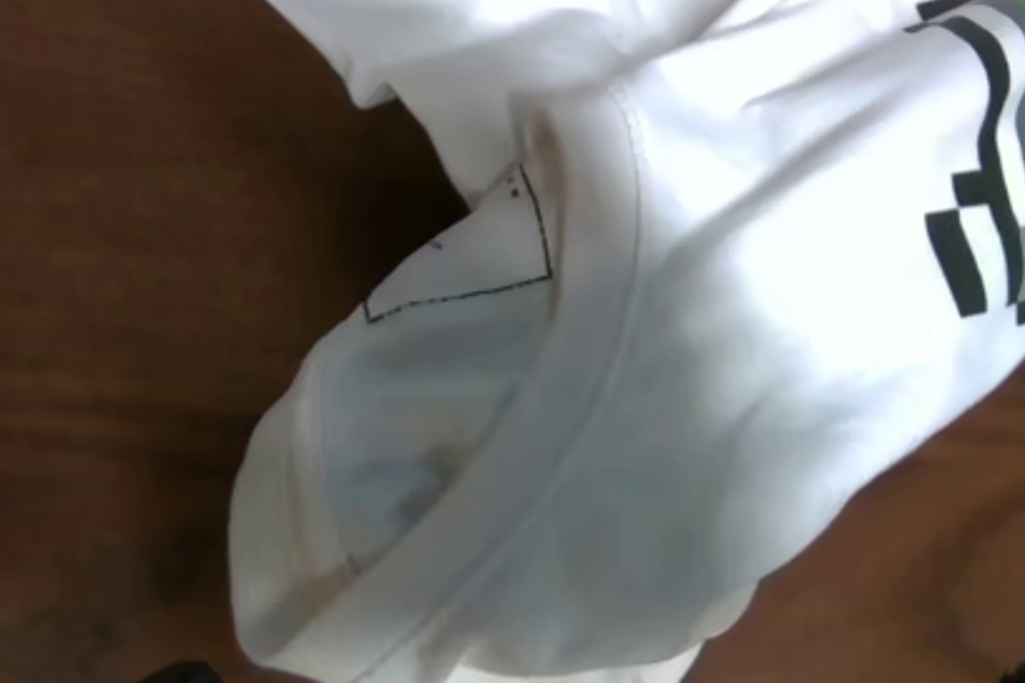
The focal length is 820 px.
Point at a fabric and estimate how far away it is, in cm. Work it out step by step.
Pixel: (770, 259)
Opposite edges: (529, 113), (870, 475)
Apparent size = √((870 − 529)² + (475 − 113)²) = 497 px
Actual size ≈ 10.6 cm
Distance from the camera = focal length × actual size ÷ apparent size = 820 × 10.6 ÷ 497 = 17.5 cm
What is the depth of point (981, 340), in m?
0.186
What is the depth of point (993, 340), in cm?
18.8
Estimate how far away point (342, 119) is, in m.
0.198
